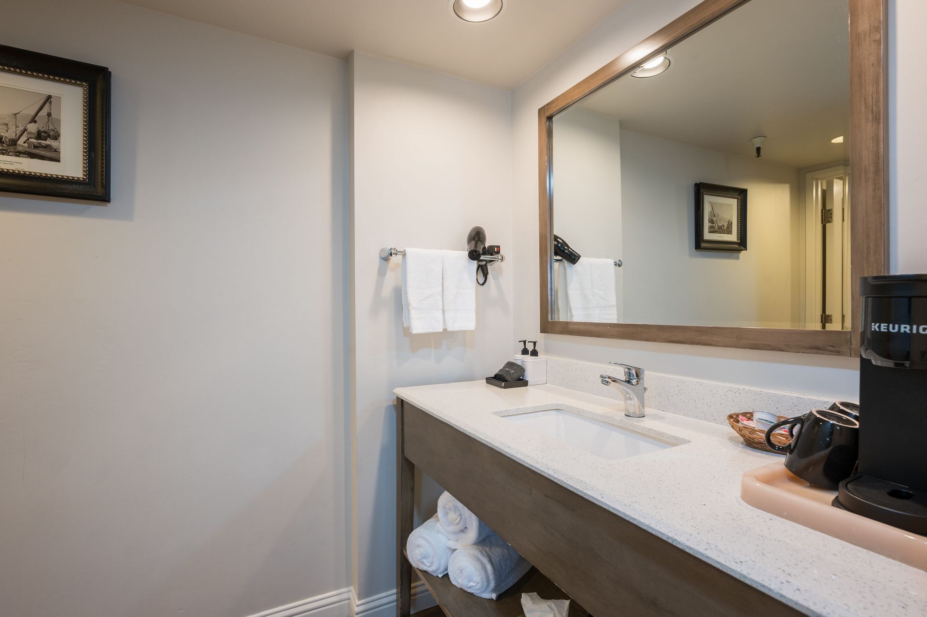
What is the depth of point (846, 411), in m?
0.798
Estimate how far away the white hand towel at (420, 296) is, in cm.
165.2
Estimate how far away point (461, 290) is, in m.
1.728
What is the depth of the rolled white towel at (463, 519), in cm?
138.9
